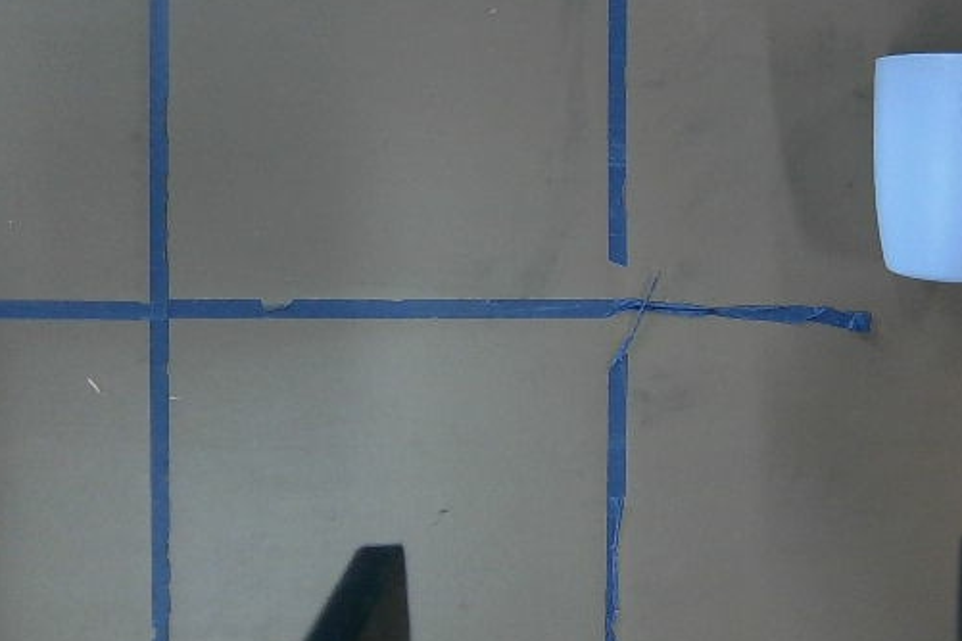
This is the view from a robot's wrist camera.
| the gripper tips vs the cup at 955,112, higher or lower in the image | Lower. |
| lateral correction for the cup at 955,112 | Right. |
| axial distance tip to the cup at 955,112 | 261 millimetres. |
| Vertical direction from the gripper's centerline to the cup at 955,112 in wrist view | Up. |
